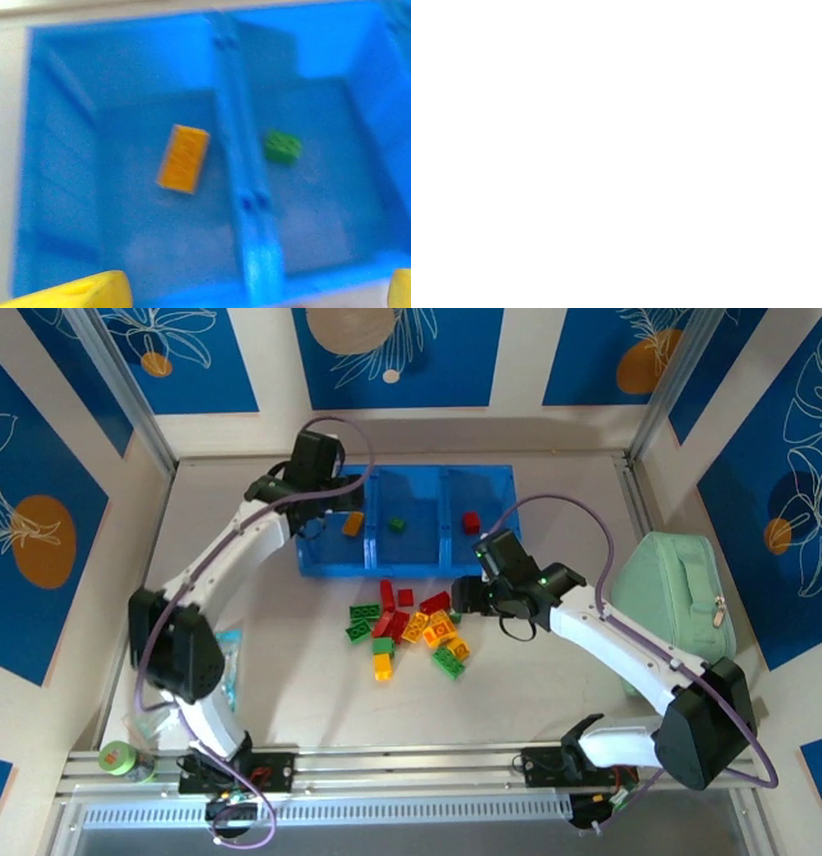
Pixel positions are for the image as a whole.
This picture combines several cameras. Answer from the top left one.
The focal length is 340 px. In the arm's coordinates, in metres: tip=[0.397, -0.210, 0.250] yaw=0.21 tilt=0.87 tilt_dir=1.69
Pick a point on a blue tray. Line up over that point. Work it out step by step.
Blue tray: pixel (54, 126)
Where the gripper would land: (236, 303)
Gap right in the picture ≈ -0.145 m
Gap up in the picture ≈ 0.128 m
Picture right, in the arm's axes = (cos(yaw), sin(yaw)) = (cos(0.21), sin(0.21)) = (0.978, 0.208)
Picture up, in the arm's axes = (-sin(yaw), cos(yaw)) = (-0.208, 0.978)
Move = gap right × picture right + gap up × picture up = -0.145 × (0.978, 0.208) + 0.128 × (-0.208, 0.978) = (-0.168, 0.095) m
New position = tip + move = (0.397, -0.210) + (-0.168, 0.095) = (0.229, -0.115) m
Distance to move = √((-0.168)² + 0.095²) = 0.193 m
Lined up before the move (within 0.02 m)? 0.193 ≥ 0.02, so no
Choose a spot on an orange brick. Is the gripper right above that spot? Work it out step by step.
Orange brick: pixel (184, 159)
Where the gripper would land: (236, 303)
Gap right in the picture ≈ -0.049 m
Gap up in the picture ≈ 0.128 m
Picture right, in the arm's axes = (cos(yaw), sin(yaw)) = (cos(0.21), sin(0.21)) = (0.978, 0.208)
Picture up, in the arm's axes = (-sin(yaw), cos(yaw)) = (-0.208, 0.978)
Move = gap right × picture right + gap up × picture up = -0.049 × (0.978, 0.208) + 0.128 × (-0.208, 0.978) = (-0.075, 0.115) m
New position = tip + move = (0.397, -0.210) + (-0.075, 0.115) = (0.322, -0.095) m
Distance to move = √((-0.075)² + 0.115²) = 0.137 m
Lined up (within 0.02 m)? 0.137 ≥ 0.02, so no
